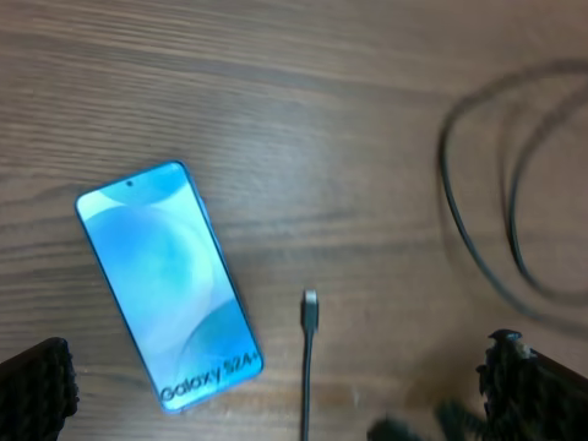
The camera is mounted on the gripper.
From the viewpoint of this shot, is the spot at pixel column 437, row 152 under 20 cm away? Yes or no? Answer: no
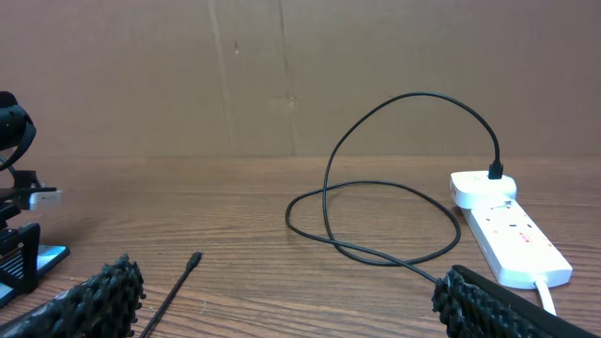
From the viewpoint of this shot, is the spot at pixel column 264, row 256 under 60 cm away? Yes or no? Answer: yes
